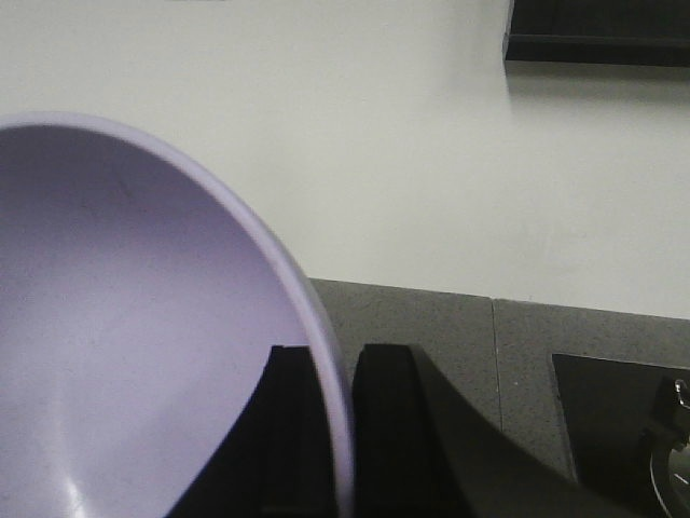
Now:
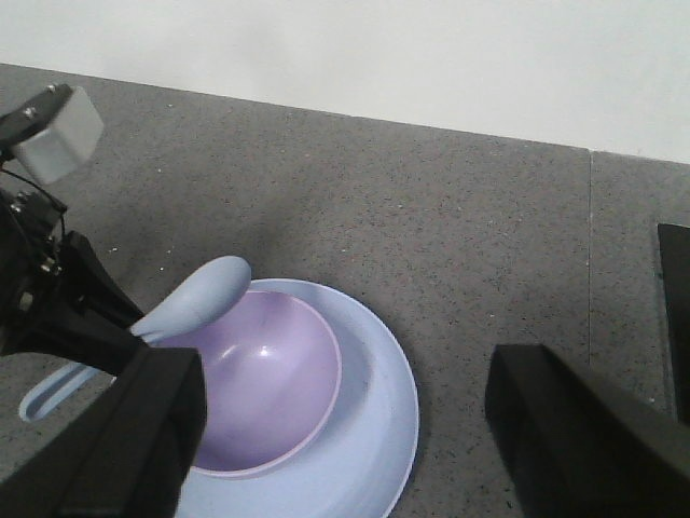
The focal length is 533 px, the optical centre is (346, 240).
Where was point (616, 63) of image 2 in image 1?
[497, 228]
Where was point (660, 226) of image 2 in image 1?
[553, 356]
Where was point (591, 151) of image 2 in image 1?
[492, 299]
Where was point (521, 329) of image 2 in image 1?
hidden
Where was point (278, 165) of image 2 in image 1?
hidden
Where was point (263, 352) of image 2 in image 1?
hidden
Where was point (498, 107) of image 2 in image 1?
[412, 265]
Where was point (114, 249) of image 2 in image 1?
hidden
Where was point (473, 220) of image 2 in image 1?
hidden
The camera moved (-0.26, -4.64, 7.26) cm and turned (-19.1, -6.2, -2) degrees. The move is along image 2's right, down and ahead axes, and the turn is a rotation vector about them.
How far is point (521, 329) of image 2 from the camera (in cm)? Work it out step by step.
Same point in image 1: hidden, so can't triangulate
Depth ≈ 43.9 cm
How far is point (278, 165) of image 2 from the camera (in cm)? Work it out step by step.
Same point in image 1: hidden, so can't triangulate
Depth ≈ 59.7 cm
